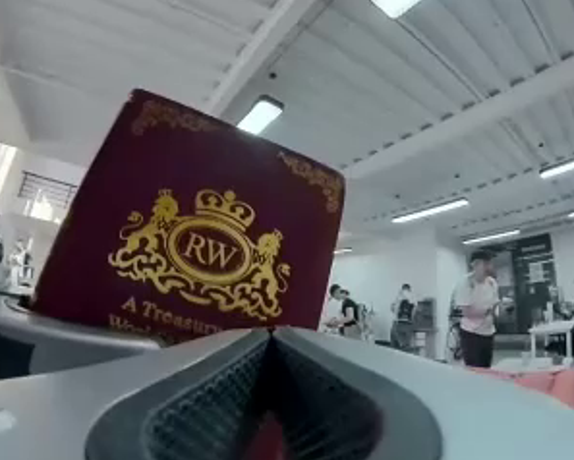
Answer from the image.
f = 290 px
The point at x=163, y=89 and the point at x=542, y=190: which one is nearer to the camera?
The point at x=163, y=89

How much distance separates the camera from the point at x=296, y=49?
1.85m

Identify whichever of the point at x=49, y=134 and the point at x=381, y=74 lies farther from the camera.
The point at x=49, y=134

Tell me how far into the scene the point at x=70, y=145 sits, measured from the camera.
3.32m

